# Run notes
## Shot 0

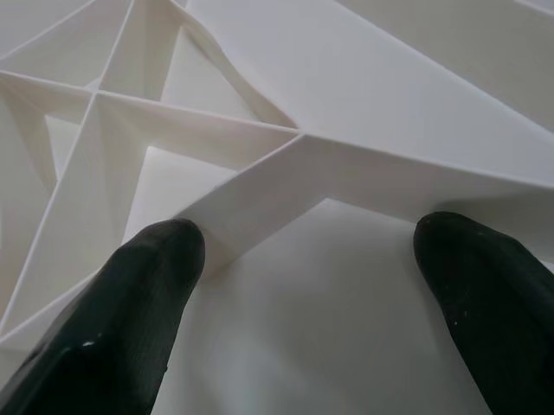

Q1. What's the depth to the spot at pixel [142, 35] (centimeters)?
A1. 14.0

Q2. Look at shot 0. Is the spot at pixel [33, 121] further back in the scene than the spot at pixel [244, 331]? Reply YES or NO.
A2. YES

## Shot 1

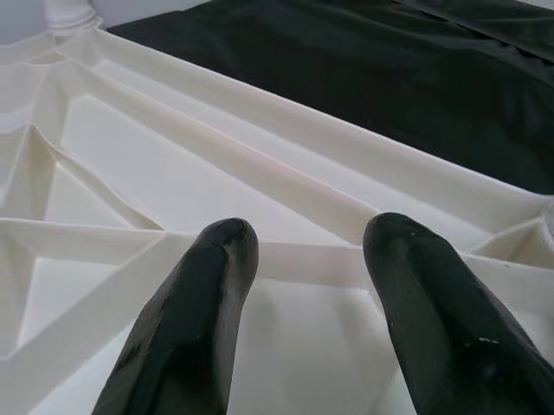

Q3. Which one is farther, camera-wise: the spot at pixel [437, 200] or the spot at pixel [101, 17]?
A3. spot at pixel [101, 17]

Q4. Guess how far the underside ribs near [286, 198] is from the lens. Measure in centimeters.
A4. 18.8

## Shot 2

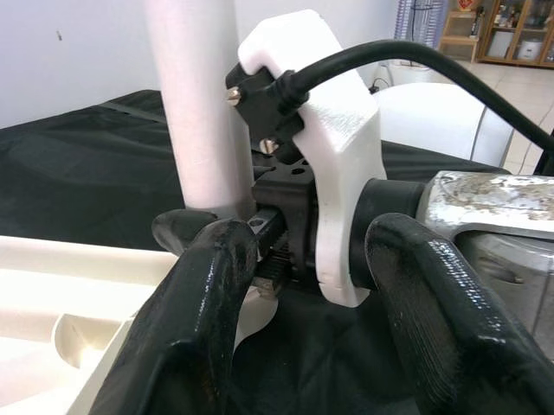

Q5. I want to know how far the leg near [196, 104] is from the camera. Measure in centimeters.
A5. 14.5

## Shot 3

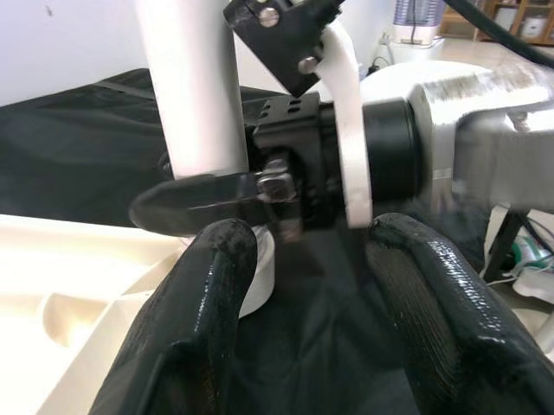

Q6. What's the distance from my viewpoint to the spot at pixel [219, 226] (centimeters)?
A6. 8.8

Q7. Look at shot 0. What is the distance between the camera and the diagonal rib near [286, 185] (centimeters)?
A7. 9.9

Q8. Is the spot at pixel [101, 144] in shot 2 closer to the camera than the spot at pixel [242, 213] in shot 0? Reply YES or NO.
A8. NO

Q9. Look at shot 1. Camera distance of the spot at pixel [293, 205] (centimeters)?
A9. 18.6

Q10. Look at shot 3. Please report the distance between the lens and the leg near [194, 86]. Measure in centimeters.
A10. 13.8

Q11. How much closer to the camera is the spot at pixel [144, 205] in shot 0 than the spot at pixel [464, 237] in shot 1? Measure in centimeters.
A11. 3.3

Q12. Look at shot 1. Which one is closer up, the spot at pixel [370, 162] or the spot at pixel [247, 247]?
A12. spot at pixel [247, 247]

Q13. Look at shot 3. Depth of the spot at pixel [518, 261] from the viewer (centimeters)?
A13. 93.6

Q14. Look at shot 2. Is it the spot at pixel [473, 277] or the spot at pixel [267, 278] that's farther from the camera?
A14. spot at pixel [267, 278]

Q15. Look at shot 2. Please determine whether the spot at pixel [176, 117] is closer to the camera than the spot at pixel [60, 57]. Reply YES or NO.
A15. YES

